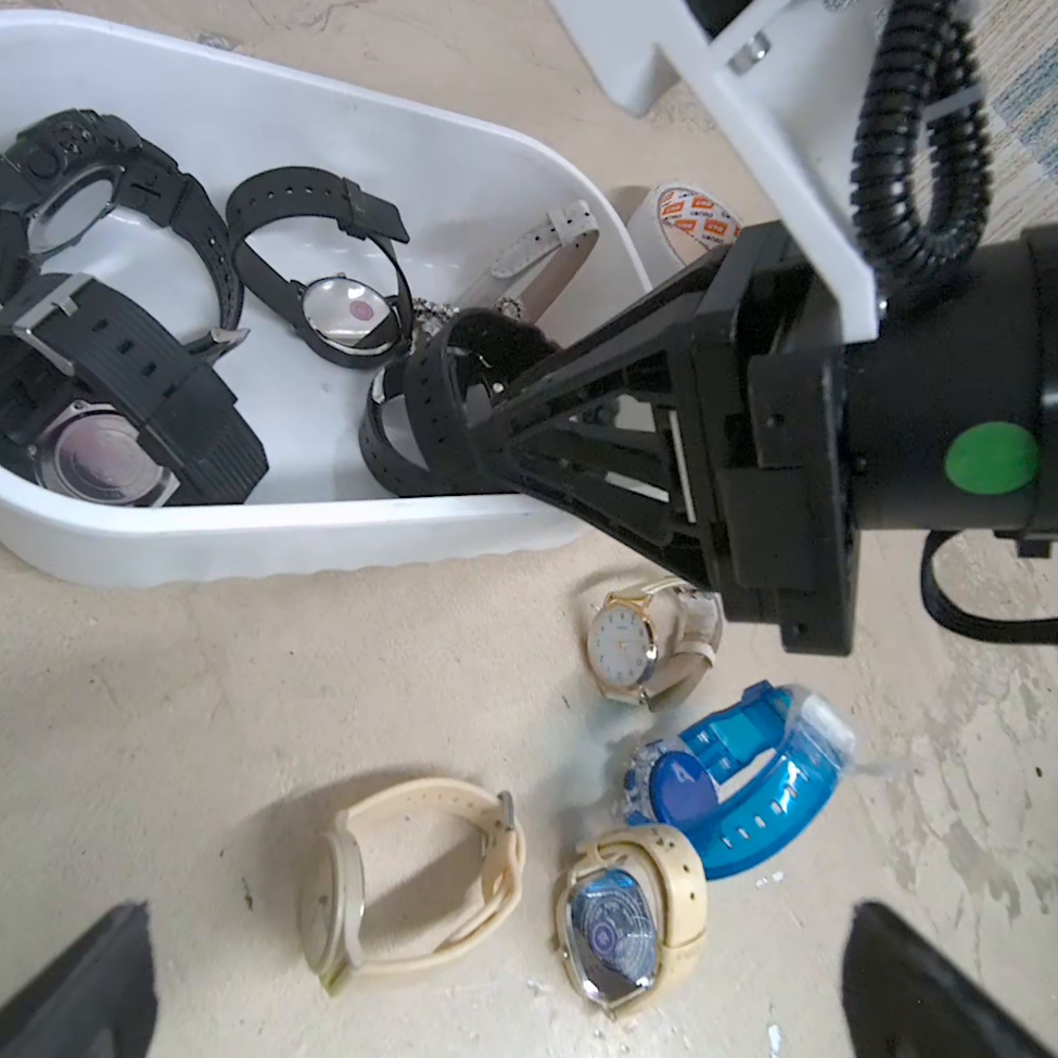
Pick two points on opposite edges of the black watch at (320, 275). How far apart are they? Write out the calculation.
Actual span: about 6.5 cm
Edge pixels: (312, 167), (327, 359)
Span in pixels = sqrt((327 - 312)^2 + (359 - 167)^2) = 193 px
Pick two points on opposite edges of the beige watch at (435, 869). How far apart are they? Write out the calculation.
Actual span: about 6.4 cm
Edge pixels: (300, 915), (524, 840)
Span in pixels = sqrt((524 - 300)^2 + (915 - 840)^2) = 236 px
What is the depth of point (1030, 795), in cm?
36.8
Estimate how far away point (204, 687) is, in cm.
21.3
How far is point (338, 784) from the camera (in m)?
0.218
